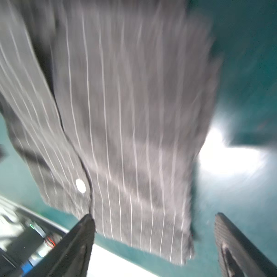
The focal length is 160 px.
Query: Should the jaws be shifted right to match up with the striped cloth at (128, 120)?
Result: No
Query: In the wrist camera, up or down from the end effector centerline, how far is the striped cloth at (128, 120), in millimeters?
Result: Up by 39 millimeters
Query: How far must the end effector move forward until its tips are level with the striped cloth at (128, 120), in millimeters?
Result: About 60 millimeters
